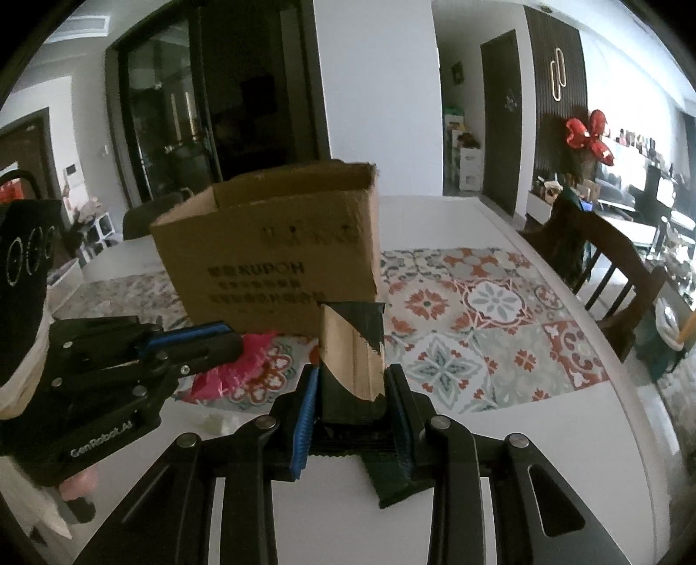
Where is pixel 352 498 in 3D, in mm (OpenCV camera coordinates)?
(0, 139, 150)

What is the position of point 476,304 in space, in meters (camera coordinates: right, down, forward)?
(0.151, 0.006, 0.300)

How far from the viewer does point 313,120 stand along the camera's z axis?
1181 millimetres

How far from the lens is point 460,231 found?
1.513 feet

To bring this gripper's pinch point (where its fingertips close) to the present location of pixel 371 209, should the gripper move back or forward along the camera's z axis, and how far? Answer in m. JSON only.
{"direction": "forward", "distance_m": 0.069}

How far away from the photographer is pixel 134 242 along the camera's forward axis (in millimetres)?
711

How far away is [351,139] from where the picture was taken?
3.909 feet

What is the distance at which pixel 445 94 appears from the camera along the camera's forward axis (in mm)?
3021

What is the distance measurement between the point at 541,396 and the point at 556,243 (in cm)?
51.6

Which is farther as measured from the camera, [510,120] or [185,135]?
[510,120]

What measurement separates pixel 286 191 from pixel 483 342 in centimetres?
29.6

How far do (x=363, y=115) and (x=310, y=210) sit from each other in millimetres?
1254

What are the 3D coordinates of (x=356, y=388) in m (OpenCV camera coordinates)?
(0.002, 0.037, 0.108)

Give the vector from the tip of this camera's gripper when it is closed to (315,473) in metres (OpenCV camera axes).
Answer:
(-0.029, 0.092, 0.038)

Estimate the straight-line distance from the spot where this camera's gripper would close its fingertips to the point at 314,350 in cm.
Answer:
14.6

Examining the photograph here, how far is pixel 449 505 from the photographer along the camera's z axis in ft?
0.14

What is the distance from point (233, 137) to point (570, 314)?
5.775 ft

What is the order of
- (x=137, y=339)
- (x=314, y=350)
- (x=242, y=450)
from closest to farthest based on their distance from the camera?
1. (x=242, y=450)
2. (x=137, y=339)
3. (x=314, y=350)

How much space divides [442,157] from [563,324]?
1.27 meters

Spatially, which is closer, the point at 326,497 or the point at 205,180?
the point at 326,497

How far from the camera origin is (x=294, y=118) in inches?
49.85

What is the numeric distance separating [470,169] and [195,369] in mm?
3651

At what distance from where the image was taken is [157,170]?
4.443 ft

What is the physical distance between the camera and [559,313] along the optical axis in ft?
0.88

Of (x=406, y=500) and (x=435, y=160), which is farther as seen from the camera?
(x=435, y=160)

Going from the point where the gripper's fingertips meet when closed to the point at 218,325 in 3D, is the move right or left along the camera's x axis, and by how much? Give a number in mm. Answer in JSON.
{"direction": "left", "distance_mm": 77}

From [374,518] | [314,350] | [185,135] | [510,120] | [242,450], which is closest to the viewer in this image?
[242,450]
